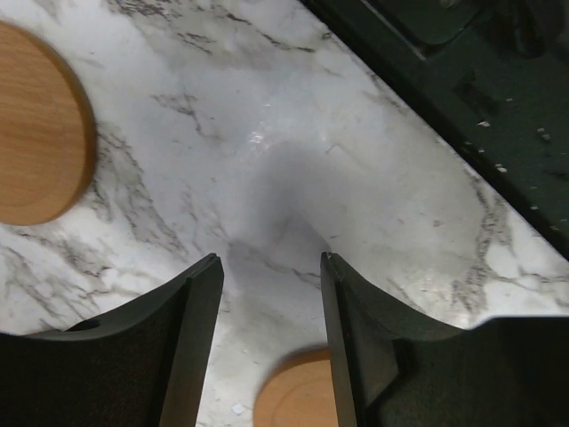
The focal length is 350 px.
farther item, the spot at (261, 129) vs the spot at (373, 297)	spot at (261, 129)
the spot at (259, 350)–the spot at (373, 297) distance (inches)	3.8
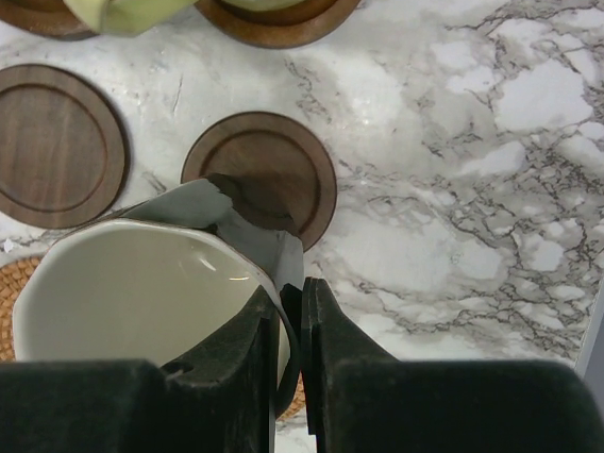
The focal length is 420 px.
farther item, the spot at (451, 136) vs the spot at (179, 225)	spot at (451, 136)
the spot at (416, 72)–the spot at (593, 275) distance (inches)	7.0
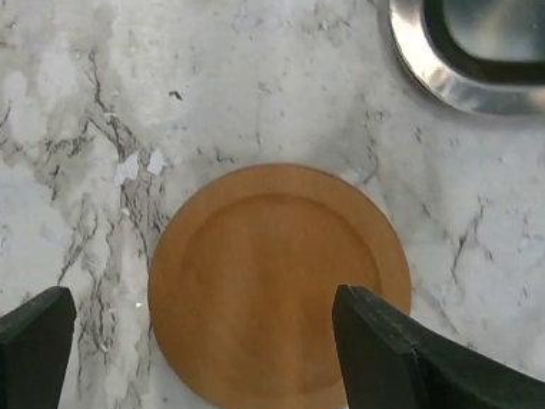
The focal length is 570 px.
farther item, the spot at (375, 395) vs the spot at (388, 133)	spot at (388, 133)
the spot at (213, 232)–the spot at (359, 36) distance (inches)	3.3
